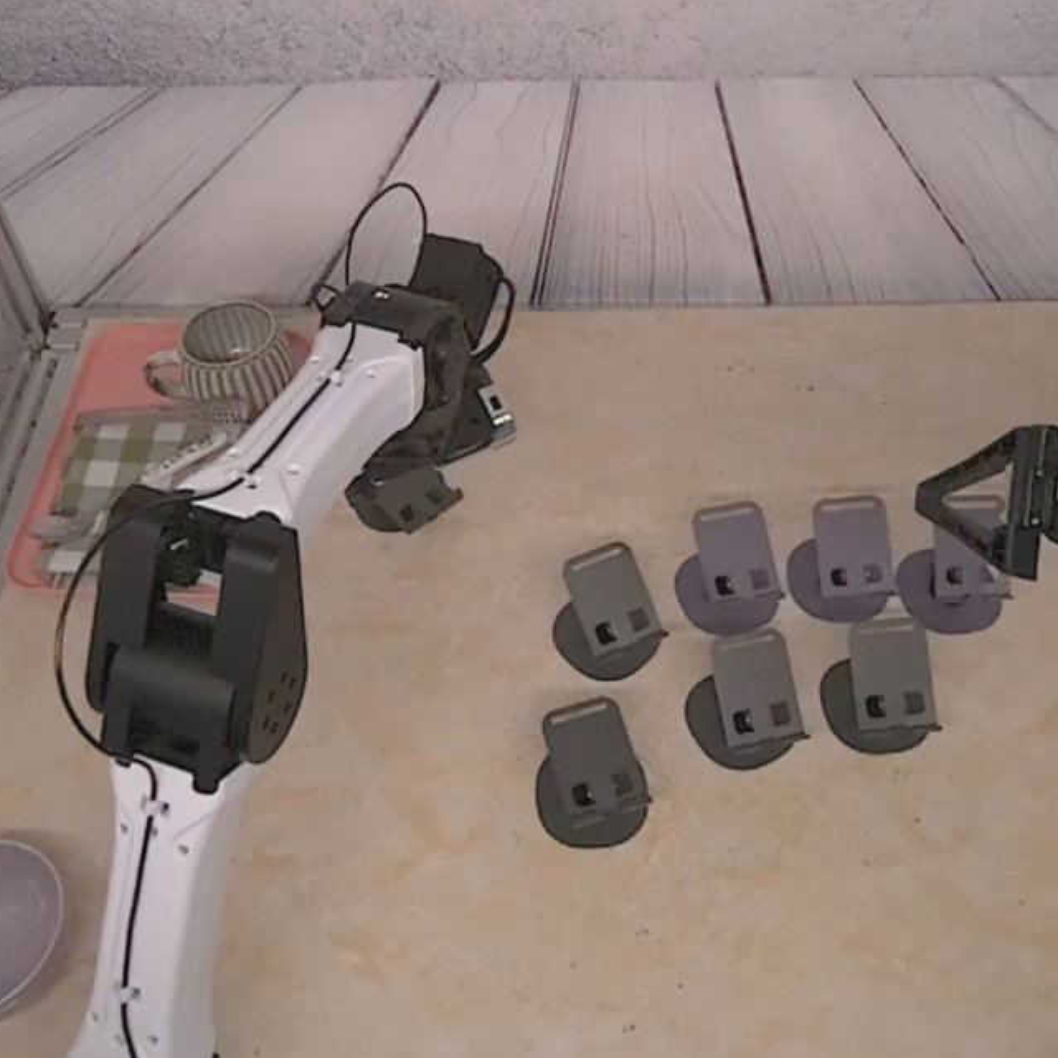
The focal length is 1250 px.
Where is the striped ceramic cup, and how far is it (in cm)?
(223, 352), 118.0 cm
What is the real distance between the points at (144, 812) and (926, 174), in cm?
87.8
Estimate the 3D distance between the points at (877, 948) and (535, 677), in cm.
31.2
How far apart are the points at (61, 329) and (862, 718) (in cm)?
86.7
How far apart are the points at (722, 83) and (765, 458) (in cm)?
33.3
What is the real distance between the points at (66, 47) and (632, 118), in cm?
48.8
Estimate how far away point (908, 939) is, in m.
0.85
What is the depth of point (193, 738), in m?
0.60
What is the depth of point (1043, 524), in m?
0.54
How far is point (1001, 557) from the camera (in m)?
0.54
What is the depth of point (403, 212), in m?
1.19
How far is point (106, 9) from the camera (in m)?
1.03
